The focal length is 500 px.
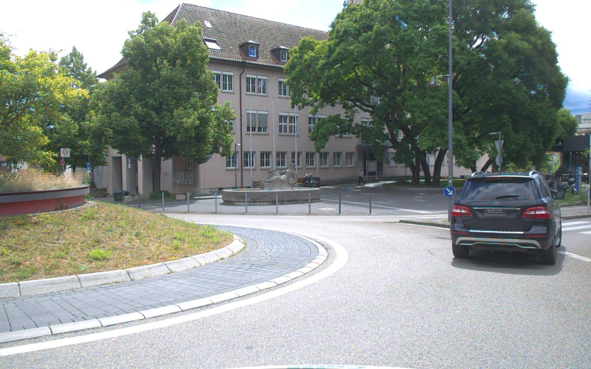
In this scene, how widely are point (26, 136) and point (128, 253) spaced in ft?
10.2

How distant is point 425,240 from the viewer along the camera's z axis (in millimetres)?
13277

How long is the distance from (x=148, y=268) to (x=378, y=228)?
399 inches

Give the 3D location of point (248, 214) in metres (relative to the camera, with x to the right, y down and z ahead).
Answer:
(-2.51, 1.52, 24.19)

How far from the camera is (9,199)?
8.98 metres

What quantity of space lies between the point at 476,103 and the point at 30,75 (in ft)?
102

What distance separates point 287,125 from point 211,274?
1688 inches

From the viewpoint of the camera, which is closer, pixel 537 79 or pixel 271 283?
pixel 271 283

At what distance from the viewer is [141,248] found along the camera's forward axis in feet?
29.8

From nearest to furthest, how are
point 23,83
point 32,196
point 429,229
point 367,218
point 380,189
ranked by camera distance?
point 23,83 < point 32,196 < point 429,229 < point 367,218 < point 380,189

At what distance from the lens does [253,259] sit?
9.69 meters

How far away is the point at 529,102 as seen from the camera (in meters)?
36.4

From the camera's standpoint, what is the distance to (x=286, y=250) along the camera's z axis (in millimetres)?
11339

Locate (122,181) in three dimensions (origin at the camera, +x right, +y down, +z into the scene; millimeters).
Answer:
(-17707, 14, 49618)

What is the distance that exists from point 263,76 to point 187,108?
16.6 m

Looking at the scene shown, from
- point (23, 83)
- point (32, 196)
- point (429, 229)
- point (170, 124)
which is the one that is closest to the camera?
point (23, 83)

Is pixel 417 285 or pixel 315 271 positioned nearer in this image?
pixel 417 285

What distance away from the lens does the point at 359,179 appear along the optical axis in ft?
171

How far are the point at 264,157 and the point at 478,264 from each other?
40.3m

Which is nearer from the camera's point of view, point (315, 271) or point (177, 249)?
point (315, 271)

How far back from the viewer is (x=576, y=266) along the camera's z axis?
365 inches

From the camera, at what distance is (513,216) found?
9180 millimetres

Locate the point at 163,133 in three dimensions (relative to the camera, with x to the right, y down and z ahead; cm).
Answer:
(-970, -322, 3517)
